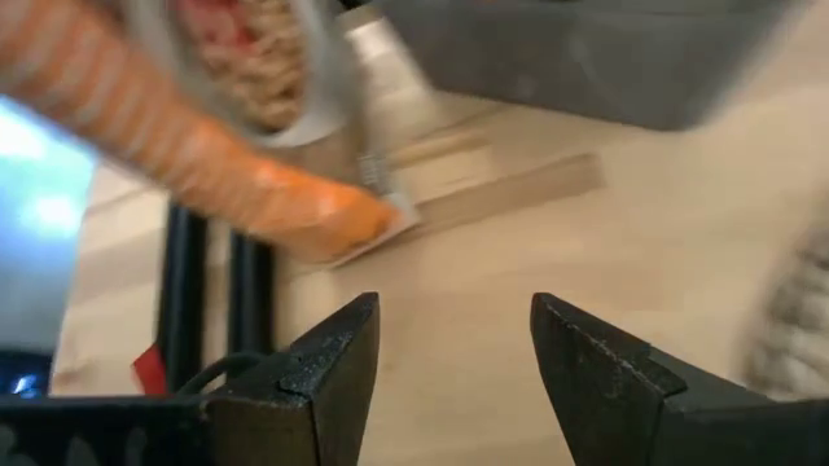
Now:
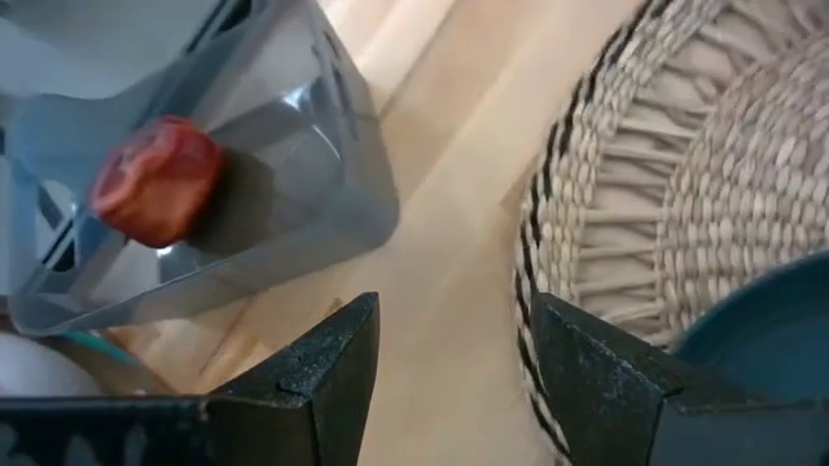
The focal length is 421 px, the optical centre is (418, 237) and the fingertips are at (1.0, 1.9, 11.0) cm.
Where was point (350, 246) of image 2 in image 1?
[638, 106]
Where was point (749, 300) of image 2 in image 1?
out of view
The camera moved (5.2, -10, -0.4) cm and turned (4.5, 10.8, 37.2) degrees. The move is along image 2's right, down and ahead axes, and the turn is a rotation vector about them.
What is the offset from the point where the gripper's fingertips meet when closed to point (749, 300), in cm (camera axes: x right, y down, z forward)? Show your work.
Match in image 1: out of view, so can't triangulate
Depth by eye ≈ 15.1 cm
Right of the camera = (x - centre x) * depth / focal length = (749 - 418) * 15.1 / 421 = 11.9 cm
Down from the camera = (y - centre y) * depth / focal length = (300 - 237) * 15.1 / 421 = 2.3 cm
From the fingertips = (right, down, depth) - fingertips = (11.9, 2.3, 15.1) - (1.0, 1.9, 11.0) = (10.9, 0.4, 4.1) cm
Between the fingers? no
